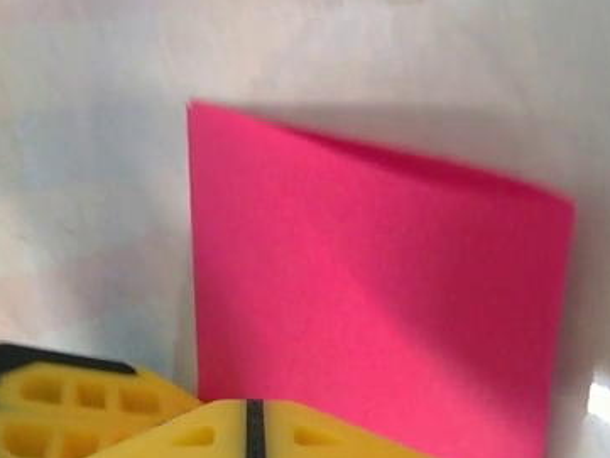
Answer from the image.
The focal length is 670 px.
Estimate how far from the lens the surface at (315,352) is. It's about 141 millimeters away.
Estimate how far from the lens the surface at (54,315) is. It's about 241 millimeters away.
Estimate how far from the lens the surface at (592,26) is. It's about 88 millimeters away.
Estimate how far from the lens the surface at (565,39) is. It's about 90 millimeters away.
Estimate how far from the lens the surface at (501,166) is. It's about 102 millimeters away.
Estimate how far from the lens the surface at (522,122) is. It's about 98 millimeters away.
